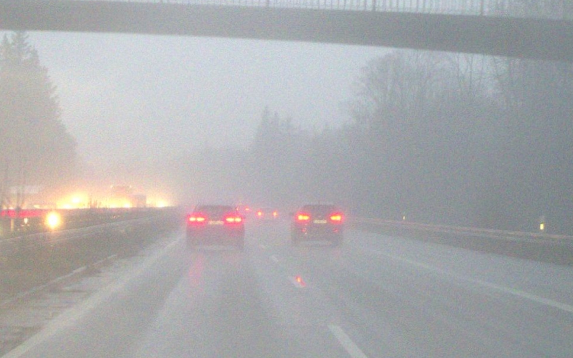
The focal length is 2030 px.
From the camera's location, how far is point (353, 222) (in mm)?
76021

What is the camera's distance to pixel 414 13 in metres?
42.3

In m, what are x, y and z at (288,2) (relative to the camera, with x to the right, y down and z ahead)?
(0.05, -3.65, 42.22)

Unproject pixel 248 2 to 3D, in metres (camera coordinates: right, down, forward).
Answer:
(-0.78, -3.66, 42.27)

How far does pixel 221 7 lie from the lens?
42.5 m

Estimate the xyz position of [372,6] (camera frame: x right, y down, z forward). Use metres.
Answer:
(1.79, -3.56, 42.32)

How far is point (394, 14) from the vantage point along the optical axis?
139ft

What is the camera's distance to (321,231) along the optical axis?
7591 cm

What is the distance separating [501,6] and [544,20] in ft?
3.11

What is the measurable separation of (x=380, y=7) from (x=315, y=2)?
140 centimetres

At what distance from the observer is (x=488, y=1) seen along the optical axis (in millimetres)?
42368

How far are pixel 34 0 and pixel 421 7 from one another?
26.3 feet

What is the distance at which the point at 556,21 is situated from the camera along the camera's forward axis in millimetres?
42296

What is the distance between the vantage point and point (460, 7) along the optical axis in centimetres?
4243

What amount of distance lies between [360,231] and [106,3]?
114 feet

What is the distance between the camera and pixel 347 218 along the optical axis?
7604 centimetres
